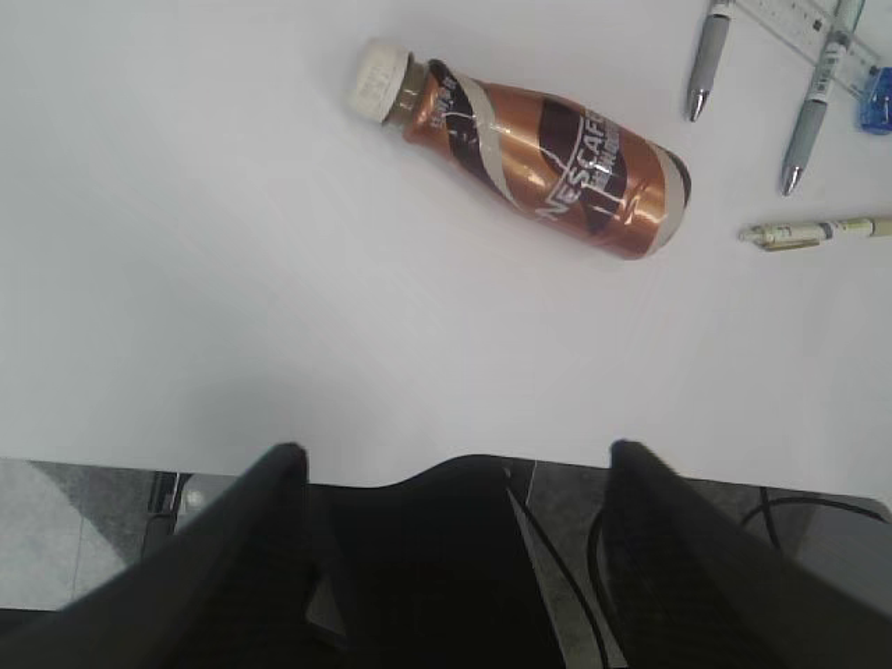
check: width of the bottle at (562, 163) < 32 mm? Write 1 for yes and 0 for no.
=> 0
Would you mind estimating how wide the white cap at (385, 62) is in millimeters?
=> 18 mm
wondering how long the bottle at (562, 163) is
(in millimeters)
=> 162 mm
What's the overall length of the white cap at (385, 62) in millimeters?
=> 31 mm
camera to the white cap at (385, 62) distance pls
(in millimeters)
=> 286 mm
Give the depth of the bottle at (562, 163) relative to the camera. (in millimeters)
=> 302 mm
